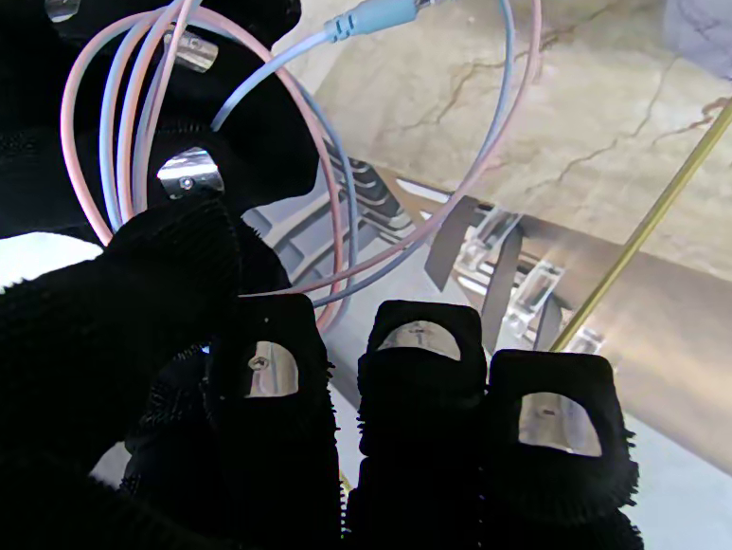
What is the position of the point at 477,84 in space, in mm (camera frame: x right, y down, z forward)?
(82, -143, 407)

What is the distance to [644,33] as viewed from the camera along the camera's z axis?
266 millimetres

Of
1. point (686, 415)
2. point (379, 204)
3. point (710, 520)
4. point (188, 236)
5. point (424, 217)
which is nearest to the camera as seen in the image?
point (188, 236)

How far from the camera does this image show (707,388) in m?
0.466

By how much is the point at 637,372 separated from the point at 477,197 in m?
0.268

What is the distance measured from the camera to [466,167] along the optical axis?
591mm

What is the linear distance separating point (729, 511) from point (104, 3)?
521mm

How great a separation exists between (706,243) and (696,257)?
34 millimetres

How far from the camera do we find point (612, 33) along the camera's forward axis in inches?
10.94

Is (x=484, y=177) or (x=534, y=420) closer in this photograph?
(x=534, y=420)

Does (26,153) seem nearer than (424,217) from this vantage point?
Yes

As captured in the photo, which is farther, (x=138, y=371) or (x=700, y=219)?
(x=700, y=219)

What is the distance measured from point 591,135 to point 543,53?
7.9 centimetres

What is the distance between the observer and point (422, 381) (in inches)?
3.73

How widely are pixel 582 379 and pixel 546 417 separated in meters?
0.011

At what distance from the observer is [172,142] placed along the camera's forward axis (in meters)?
0.131

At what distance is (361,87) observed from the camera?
22.08 inches

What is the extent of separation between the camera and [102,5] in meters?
0.130

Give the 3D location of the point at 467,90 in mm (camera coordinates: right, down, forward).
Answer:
(77, -145, 424)

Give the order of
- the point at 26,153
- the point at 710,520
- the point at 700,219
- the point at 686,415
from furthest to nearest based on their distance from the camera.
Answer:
the point at 686,415 > the point at 710,520 > the point at 700,219 > the point at 26,153

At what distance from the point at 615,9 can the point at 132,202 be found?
24.7 cm

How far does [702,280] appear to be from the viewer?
48.5 centimetres

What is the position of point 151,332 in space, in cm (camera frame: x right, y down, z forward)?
(-3.0, 0.8, 7.0)
